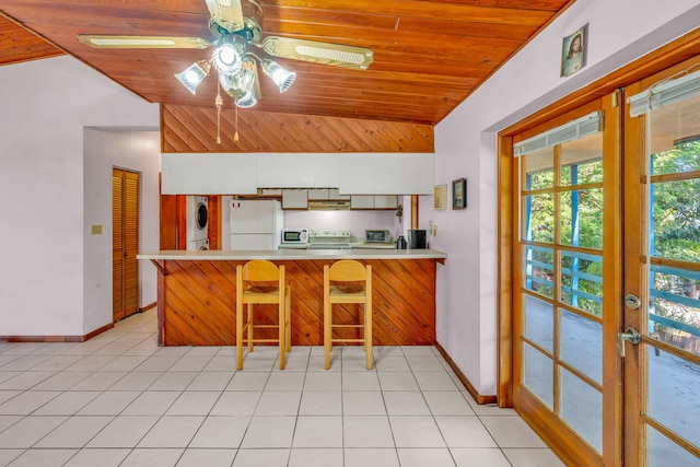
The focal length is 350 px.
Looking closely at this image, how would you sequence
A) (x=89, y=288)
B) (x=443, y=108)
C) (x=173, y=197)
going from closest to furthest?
(x=443, y=108) → (x=89, y=288) → (x=173, y=197)

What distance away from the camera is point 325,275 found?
3129 millimetres

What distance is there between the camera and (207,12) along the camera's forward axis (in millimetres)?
1982

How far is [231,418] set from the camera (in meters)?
2.38

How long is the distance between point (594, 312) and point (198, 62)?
8.49 ft

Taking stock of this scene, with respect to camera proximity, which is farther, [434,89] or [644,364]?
[434,89]

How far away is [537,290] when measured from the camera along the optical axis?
2.23 meters

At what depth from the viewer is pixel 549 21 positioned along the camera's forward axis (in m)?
1.74

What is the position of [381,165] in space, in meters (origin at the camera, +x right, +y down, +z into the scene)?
(0.35, -0.77, 3.91)

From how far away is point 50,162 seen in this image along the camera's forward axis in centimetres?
386

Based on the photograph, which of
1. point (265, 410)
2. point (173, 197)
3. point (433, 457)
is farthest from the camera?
point (173, 197)

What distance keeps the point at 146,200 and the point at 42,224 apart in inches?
58.2

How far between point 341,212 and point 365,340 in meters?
3.39

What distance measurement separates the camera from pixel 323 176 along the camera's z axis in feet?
12.8

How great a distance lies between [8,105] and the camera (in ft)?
12.6

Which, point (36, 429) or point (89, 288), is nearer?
point (36, 429)

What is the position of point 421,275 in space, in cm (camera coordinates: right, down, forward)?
(78, 45, 376)

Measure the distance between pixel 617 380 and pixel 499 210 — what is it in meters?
1.26

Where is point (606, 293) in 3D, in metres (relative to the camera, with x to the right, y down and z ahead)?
(1.21, 0.28, 1.64)

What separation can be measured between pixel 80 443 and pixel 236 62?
2.44 meters

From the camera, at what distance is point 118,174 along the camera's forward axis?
4.61 metres

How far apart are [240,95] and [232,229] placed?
12.5 ft

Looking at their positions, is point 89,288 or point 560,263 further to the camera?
point 89,288
